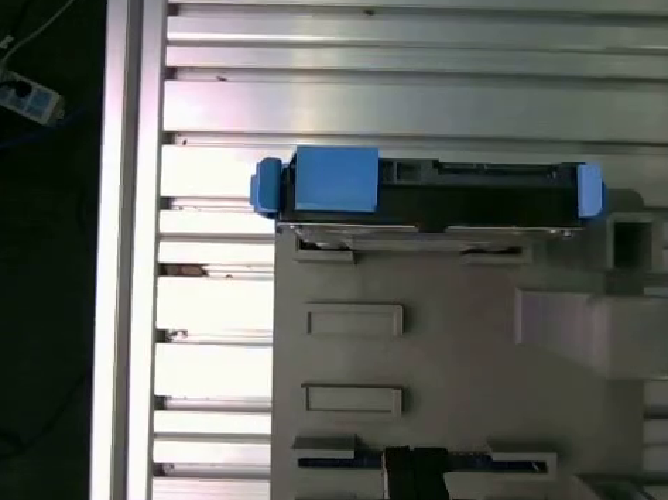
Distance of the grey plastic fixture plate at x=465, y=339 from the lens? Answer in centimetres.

31.9 cm.

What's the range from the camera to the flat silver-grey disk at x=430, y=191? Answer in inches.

7.1 in.

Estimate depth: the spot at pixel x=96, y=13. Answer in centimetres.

Depth: 121.7 cm.

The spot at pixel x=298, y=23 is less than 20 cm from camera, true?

no

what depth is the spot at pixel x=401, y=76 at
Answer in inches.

Depth: 13.3 in.

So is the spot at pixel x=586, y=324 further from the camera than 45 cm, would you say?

no

